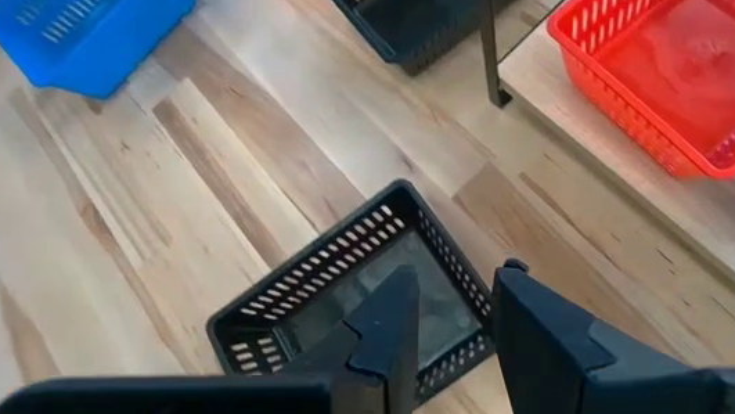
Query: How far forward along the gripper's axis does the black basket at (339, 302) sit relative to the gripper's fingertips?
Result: 0.175 meters
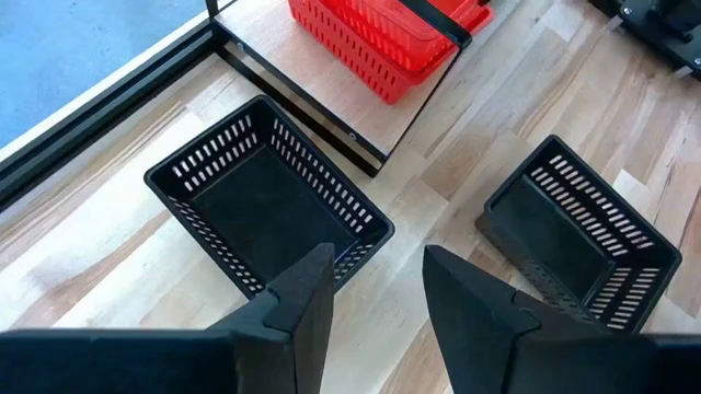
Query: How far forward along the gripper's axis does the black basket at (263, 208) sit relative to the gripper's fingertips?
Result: 0.197 meters
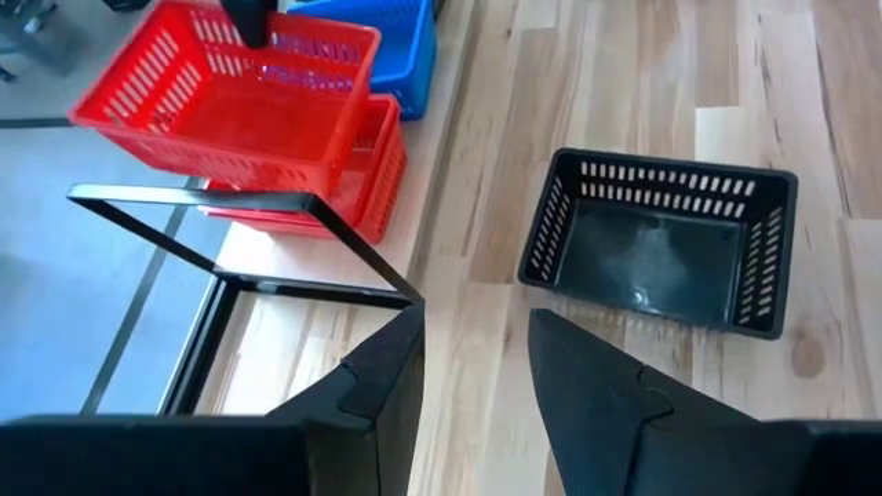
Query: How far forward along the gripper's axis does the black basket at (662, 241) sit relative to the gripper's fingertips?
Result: 0.234 meters
